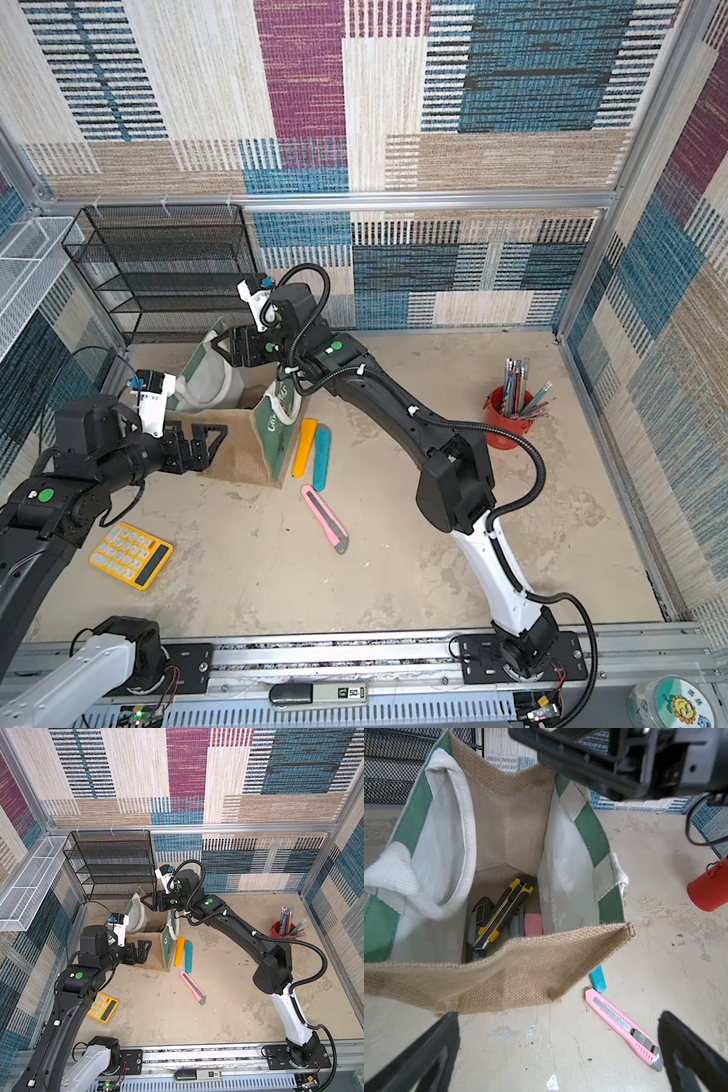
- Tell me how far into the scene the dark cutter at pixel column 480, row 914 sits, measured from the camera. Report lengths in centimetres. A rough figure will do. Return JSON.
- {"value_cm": 36}
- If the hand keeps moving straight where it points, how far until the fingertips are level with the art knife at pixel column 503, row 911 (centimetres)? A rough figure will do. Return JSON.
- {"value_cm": 25}
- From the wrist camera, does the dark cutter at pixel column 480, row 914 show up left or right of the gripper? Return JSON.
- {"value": "left"}
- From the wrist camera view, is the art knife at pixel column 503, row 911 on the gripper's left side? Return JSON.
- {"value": true}
